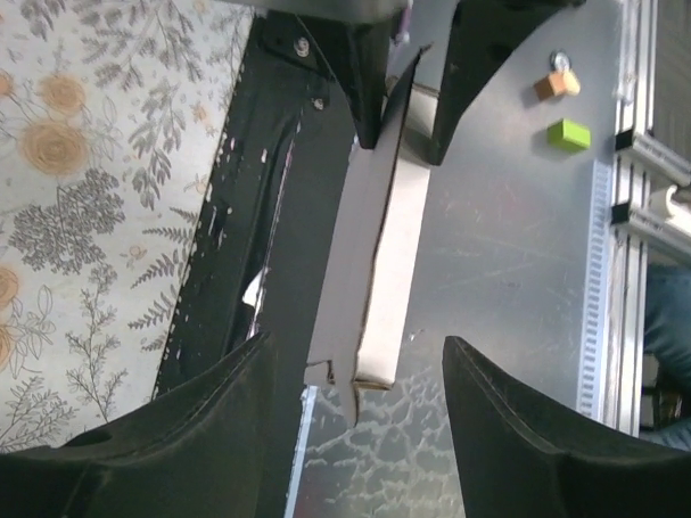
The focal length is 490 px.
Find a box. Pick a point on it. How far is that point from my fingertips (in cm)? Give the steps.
Where the fingertips would meet: pixel (361, 340), depth ≈ 14.9 cm
Box: pixel (569, 136), depth ≈ 60.1 cm
Ahead = object depth - fingertip depth = 60.1 - 14.9 = 45.2 cm
Right of the fingertips ≈ 25.0 cm
Down from the fingertips ≈ -19.4 cm
Straight-line distance = sqrt(ahead^2 + right^2 + down^2) = sqrt(45.2^2 + 25.0^2 + (-19.4)^2) = 55.2 cm
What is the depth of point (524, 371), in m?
0.55
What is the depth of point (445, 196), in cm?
52.3
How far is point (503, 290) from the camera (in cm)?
54.9
